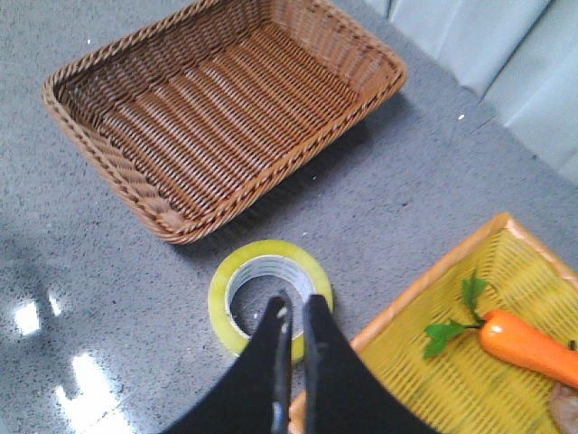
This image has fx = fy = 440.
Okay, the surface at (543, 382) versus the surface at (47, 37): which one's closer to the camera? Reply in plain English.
Going with the surface at (543, 382).

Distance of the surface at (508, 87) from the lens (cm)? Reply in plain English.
The camera is 56.0 cm from the surface at (508, 87).

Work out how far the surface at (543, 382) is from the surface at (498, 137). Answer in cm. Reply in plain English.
Roughly 29.5 cm in a straight line.

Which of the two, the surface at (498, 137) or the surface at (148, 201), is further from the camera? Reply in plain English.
The surface at (498, 137) is further away.

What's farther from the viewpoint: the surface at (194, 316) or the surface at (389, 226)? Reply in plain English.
My answer is the surface at (389, 226).

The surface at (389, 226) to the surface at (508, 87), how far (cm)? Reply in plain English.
Looks like 24.7 cm.

